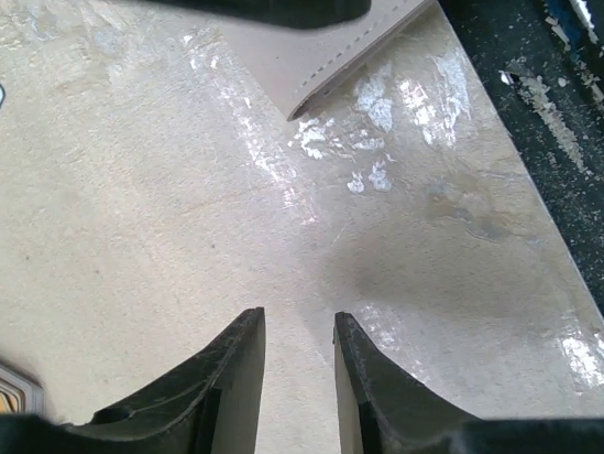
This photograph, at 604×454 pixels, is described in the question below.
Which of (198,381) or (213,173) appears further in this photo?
(213,173)

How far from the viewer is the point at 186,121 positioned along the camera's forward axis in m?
0.173

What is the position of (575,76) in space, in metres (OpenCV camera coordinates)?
(0.074, -0.040, 0.124)

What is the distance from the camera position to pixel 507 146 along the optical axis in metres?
0.134

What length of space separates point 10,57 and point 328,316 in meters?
0.165

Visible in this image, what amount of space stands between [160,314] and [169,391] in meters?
0.123

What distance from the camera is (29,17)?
0.189 meters

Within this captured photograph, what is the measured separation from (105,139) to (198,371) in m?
0.128

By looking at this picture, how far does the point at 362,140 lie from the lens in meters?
0.150

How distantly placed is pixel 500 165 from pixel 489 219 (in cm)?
1.6

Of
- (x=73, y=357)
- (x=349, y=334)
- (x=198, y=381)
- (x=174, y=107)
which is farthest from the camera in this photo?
(x=73, y=357)

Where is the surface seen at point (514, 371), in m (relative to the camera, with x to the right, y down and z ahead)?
(0.069, 0.047, 0.148)

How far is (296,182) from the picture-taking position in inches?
6.37

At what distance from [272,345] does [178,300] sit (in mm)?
44

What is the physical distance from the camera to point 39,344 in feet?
0.779

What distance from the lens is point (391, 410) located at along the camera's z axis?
0.073 m

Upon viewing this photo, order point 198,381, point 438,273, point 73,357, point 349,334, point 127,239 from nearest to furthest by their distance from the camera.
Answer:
point 198,381
point 349,334
point 438,273
point 127,239
point 73,357

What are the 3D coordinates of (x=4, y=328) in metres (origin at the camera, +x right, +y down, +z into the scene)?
(-0.152, 0.052, 0.245)

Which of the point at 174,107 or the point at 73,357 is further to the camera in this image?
the point at 73,357

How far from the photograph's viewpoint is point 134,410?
0.073 metres

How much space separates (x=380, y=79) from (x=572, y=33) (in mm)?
52

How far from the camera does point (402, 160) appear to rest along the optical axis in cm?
14.6

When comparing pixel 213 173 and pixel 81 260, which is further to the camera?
pixel 81 260
